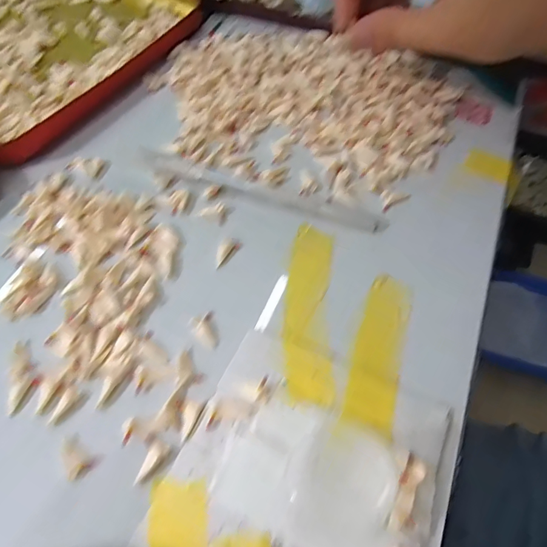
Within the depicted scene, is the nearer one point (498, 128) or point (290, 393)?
point (290, 393)

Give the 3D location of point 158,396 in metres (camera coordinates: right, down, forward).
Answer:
(-0.047, 0.050, 0.180)

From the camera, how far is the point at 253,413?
173mm

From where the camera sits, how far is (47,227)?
224mm

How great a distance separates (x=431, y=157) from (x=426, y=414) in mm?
149

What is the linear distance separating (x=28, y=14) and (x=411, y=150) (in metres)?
0.30

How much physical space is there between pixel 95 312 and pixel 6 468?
0.07 meters

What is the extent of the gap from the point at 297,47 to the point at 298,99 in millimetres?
58

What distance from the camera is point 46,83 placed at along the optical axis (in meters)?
0.29

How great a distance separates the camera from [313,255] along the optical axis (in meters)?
0.22

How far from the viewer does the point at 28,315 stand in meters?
0.20

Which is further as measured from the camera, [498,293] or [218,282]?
[498,293]

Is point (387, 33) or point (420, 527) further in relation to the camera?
point (387, 33)

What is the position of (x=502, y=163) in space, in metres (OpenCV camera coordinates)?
(0.132, -0.064, 0.254)

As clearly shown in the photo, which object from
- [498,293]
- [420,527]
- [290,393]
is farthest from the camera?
[498,293]

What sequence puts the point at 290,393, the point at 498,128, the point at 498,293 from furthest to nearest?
the point at 498,293 → the point at 498,128 → the point at 290,393

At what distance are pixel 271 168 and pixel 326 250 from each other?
0.06 metres

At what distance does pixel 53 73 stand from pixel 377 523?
12.49 inches

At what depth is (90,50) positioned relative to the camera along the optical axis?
0.31 m

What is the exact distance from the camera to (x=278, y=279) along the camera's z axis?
210 mm

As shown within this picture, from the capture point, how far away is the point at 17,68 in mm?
293

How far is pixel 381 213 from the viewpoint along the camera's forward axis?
0.769 ft

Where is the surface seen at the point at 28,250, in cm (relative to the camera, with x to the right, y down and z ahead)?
(-12.2, -1.2, 21.9)
